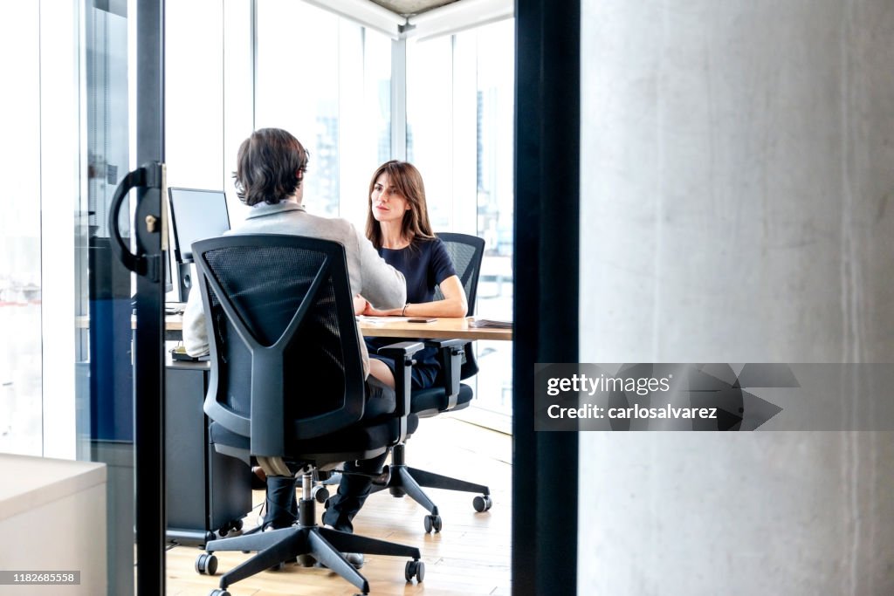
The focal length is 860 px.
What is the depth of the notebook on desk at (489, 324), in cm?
291.8
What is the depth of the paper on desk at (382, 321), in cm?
312.1
